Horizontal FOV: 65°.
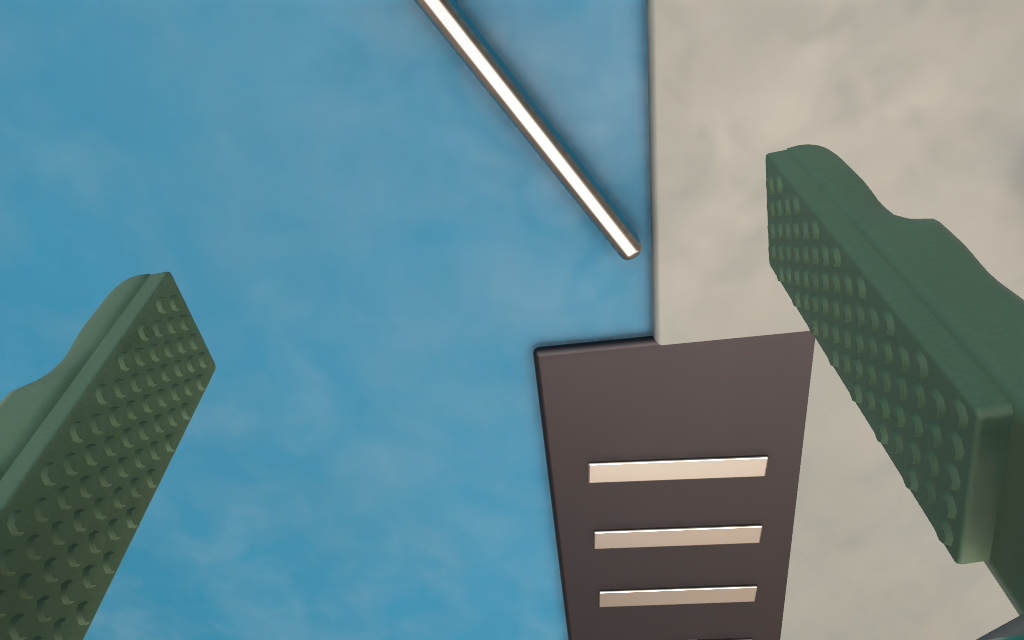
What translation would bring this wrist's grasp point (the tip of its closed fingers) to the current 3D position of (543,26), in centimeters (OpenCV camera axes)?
(1.9, -9.7, 14.8)

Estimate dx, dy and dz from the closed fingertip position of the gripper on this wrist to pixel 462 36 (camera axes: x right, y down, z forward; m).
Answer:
(-0.010, -0.089, 0.136)

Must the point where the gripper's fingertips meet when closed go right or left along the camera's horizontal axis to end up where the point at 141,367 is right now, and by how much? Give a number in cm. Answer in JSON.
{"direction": "left", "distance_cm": 5.2}

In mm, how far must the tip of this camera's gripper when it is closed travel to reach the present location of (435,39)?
178

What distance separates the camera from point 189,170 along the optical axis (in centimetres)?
32.3

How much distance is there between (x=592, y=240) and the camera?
0.343m

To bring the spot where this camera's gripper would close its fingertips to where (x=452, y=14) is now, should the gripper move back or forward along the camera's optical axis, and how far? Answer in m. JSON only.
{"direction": "forward", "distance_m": 0.133}

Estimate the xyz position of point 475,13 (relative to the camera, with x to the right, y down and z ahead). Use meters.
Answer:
(-0.013, -0.110, 0.291)

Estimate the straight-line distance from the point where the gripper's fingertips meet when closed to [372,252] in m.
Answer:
0.207

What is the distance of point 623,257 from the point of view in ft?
1.092

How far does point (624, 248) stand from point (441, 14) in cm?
11.5

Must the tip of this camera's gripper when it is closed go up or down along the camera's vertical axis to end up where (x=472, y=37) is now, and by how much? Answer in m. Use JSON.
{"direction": "up", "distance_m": 0.089}

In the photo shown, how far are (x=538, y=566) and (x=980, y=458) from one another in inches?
15.77

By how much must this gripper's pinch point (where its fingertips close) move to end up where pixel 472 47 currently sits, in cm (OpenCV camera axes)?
(-0.7, -8.6, 13.8)

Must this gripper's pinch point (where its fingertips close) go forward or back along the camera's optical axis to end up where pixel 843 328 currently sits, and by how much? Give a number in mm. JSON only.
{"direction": "back", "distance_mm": 35}

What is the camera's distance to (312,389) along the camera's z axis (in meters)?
0.386

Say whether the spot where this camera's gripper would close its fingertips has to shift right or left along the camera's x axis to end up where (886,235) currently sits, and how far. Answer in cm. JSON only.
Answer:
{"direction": "right", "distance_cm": 5.5}

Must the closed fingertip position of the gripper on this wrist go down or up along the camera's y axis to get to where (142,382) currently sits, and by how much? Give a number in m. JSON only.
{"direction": "down", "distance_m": 0.019}

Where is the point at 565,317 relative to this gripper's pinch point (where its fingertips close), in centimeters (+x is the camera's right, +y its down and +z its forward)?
(3.1, 0.8, 21.9)
